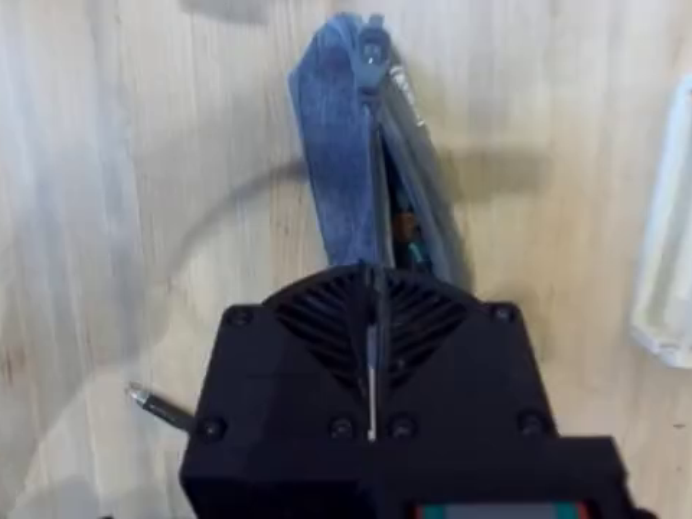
Operator: What's the range from the camera to point (277,369)? Answer in a sentence.
Robot: The depth at point (277,369) is 6 in.
Operator: Find which of the bag at pixel (356,157) and point (289,131) lies farther from the camera. Answer in a sentence.
Robot: Of the bag at pixel (356,157) and point (289,131), the more distant from the viewpoint is point (289,131).
Operator: Give me the direct distance from point (368,68) to the bag at pixel (356,157). Answer in a sentence.
Robot: A straight line from point (368,68) to the bag at pixel (356,157) would be 2 in long.
Operator: Point (428,150) or point (137,150), which one's closer? Answer in a sentence.
Robot: When point (137,150) and point (428,150) are compared by distance to the camera, the closer is point (428,150).
Operator: Give me the difference in range between point (614,421) and point (368,68), the first being farther. Answer in a sentence.
Robot: Seen from the camera, point (614,421) lies further off than point (368,68) by about 5 in.
Operator: What is the depth value of point (671,421)? Answer in a sentence.
Robot: The distance between the lens and point (671,421) is 16 in.
Operator: So how far is point (428,150) from point (671,421)? Answer in a sentence.
Robot: The segment joining point (428,150) and point (671,421) has a length of 12 in.
